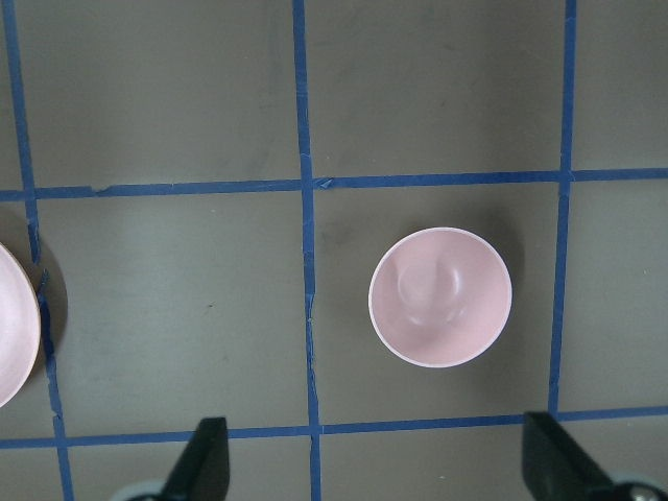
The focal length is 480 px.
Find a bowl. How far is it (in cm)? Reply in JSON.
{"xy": [442, 287], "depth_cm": 44.9}
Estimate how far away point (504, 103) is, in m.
0.428
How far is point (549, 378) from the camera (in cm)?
47.7
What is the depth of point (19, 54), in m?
0.404
